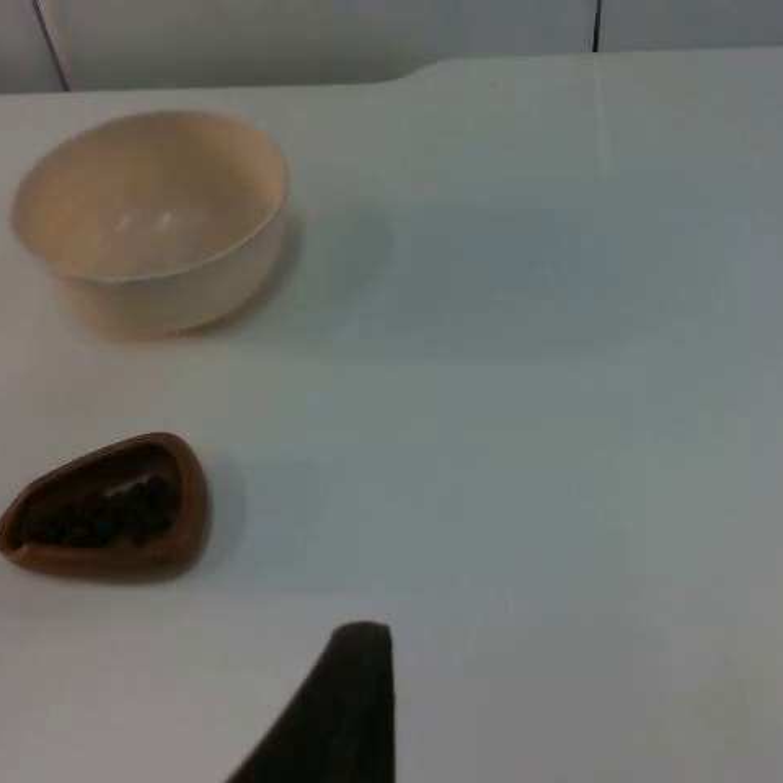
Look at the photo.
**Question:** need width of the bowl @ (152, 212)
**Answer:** approximately 0.141 m

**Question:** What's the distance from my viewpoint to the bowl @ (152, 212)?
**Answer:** approximately 0.600 m

